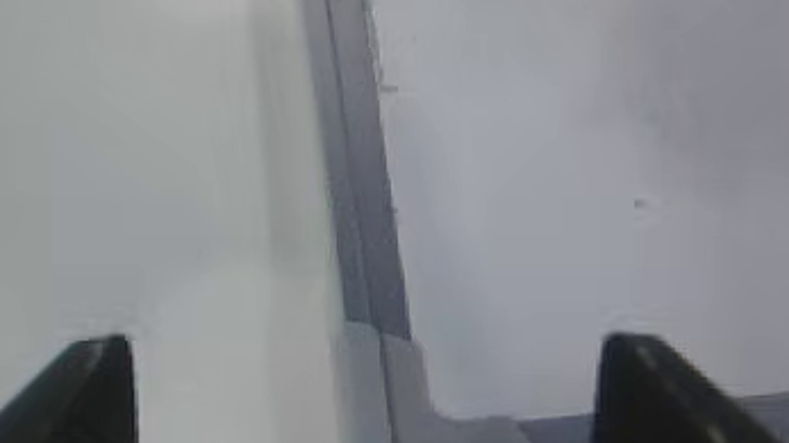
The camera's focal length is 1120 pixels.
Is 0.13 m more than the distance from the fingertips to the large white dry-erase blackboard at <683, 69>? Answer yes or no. no
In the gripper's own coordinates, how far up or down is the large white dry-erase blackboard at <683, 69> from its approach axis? 0.028 m down
